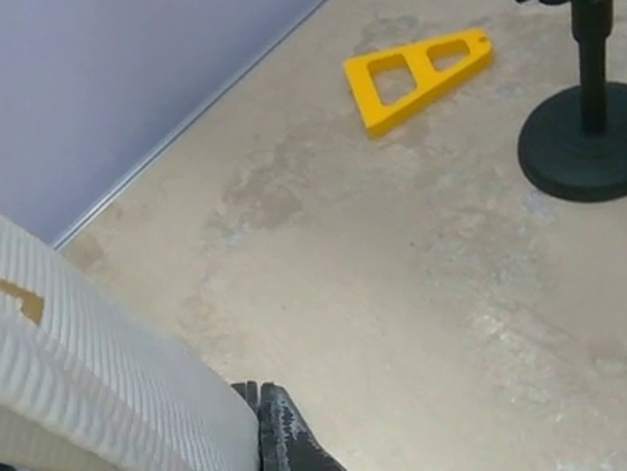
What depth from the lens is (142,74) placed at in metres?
0.756

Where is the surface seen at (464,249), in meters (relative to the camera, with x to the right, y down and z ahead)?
(0.113, 0.012, 0.561)

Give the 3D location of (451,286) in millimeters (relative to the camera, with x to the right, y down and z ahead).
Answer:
(101, 39, 545)

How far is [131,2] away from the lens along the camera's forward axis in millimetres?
715

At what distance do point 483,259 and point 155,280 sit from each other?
0.929 feet

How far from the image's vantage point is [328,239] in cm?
60.8

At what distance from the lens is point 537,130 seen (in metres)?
0.585

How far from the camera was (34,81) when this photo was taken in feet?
2.239

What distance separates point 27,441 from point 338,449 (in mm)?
430

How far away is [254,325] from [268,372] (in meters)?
0.046

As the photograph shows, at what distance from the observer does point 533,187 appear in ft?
1.882

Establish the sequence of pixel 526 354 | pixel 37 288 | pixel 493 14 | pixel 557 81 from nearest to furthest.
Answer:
pixel 37 288, pixel 526 354, pixel 557 81, pixel 493 14

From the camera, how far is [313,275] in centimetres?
59.1

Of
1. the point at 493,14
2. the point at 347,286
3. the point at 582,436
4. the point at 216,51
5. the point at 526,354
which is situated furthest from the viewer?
the point at 216,51

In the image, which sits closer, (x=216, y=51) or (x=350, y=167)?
(x=350, y=167)

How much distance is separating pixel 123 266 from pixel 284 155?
18.1 cm

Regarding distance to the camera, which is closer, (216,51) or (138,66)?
(138,66)

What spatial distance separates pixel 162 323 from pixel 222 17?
35.4 centimetres

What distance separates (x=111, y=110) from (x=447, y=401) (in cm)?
46.1

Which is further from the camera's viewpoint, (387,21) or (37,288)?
(387,21)

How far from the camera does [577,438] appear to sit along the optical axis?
45.1 cm

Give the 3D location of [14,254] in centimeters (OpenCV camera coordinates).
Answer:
(-3.7, 0.2, 8.9)

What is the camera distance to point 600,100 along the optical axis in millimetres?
537
